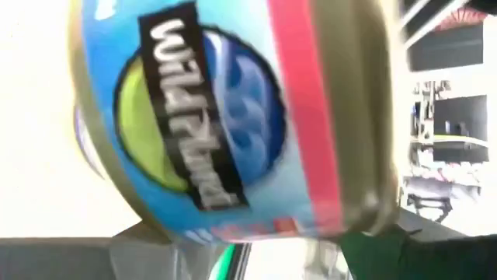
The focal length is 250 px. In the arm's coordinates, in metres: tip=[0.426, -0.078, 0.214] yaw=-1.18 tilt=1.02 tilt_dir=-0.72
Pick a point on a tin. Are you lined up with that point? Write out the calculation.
Tin: pixel (225, 117)
Spot straight below the gripper: (72, 165)
Gap right in the picture ~ -0.055 m (measured in the arm's xy plane; from this camera angle, the point appears right of the landing spot)
Gap up in the picture ~ 0.022 m
Picture right, in the arm's axes = (cos(yaw), sin(yaw)) = (cos(-1.18), sin(-1.18)) = (0.381, -0.925)
Picture up, in the arm's axes = (-sin(yaw), cos(yaw)) = (0.925, 0.381)
Move = gap right * picture right + gap up * picture up = -0.055 * (0.381, -0.925) + 0.022 * (0.925, 0.381) = (-0.001, 0.059) m
New position = tip + move = (0.426, -0.078) + (-0.001, 0.059) = (0.425, -0.019) m
Distance to move = sqrt((-0.001)**2 + 0.059**2) = 0.059 m
Lined up (within 0.02 m)? 0.059 >= 0.02, so no
